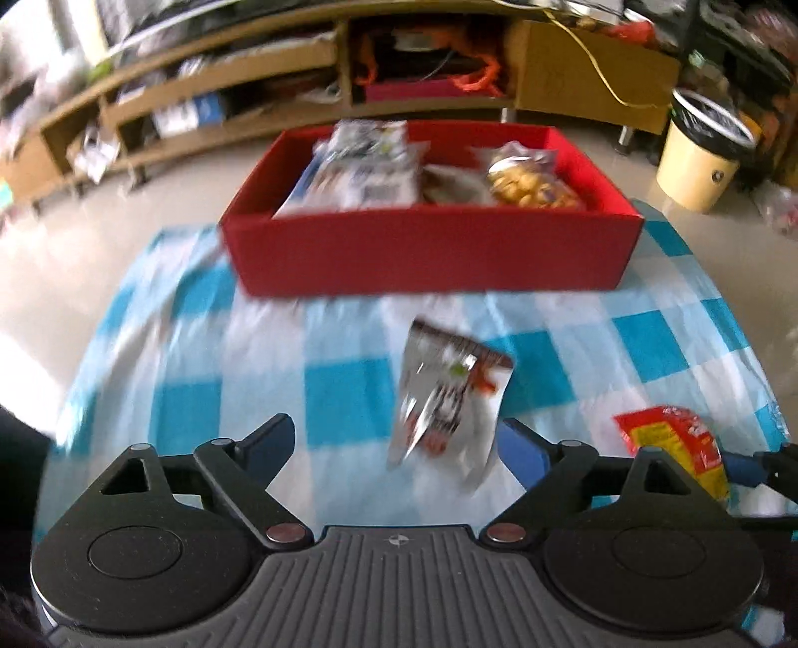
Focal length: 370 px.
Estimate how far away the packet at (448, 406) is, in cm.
21.0
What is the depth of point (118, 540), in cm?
4.7
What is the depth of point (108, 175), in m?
0.989
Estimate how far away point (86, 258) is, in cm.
74.0
